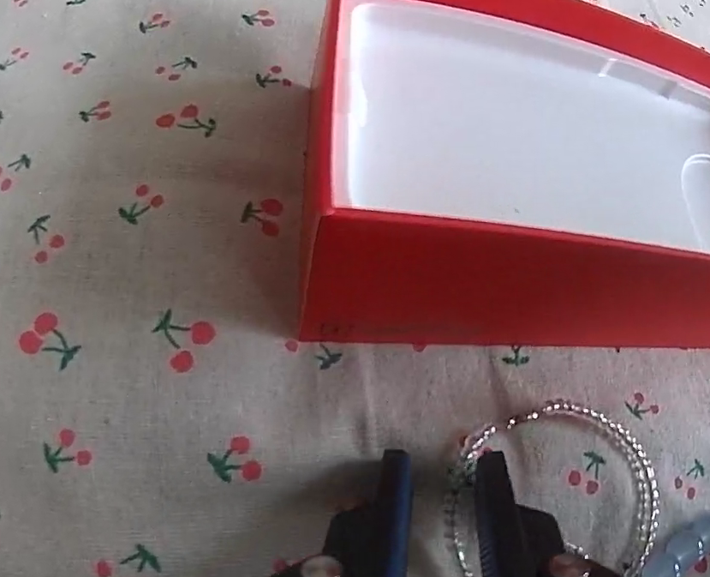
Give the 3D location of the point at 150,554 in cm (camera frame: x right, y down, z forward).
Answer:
(-4.7, 5.6, 9.8)

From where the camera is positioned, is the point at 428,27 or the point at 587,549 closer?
the point at 587,549

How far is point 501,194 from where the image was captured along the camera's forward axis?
0.120 meters

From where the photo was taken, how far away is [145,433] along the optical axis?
110mm

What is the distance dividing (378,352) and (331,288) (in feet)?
0.108

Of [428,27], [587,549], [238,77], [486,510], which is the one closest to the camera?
[486,510]

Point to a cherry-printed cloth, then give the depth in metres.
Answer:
(36, 183), 0.134 metres

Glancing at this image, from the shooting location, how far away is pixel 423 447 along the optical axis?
122 millimetres

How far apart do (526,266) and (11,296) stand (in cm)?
12.6

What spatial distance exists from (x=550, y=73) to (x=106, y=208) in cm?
13.3

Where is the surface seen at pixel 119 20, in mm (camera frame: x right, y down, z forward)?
(-93, -103, 169)

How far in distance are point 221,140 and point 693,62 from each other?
161mm

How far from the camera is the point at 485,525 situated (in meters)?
0.093

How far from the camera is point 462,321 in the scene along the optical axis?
0.401ft

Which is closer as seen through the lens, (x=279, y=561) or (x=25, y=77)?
(x=279, y=561)

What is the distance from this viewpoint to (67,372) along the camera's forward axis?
0.368 ft

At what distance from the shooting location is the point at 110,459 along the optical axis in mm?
106

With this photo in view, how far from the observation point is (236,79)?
0.163 m
